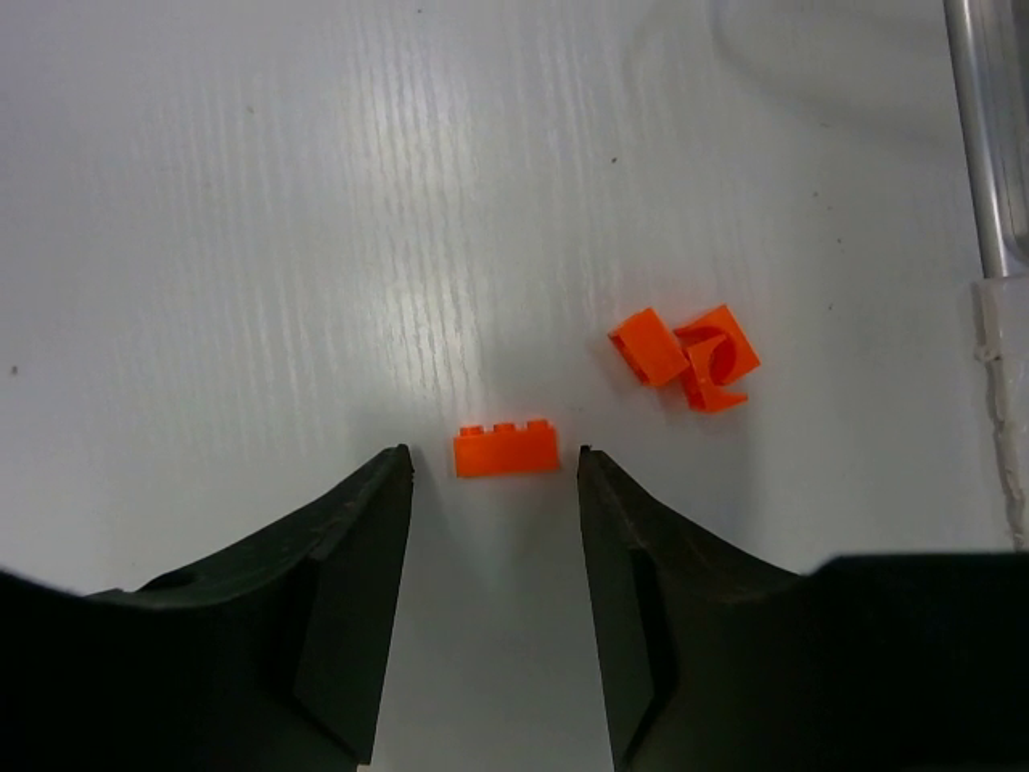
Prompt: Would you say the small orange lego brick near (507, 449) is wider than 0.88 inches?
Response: nope

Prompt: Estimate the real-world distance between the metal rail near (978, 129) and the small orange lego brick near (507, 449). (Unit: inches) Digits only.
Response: 5.4

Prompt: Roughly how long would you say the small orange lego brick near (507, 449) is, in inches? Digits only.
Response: 1.0

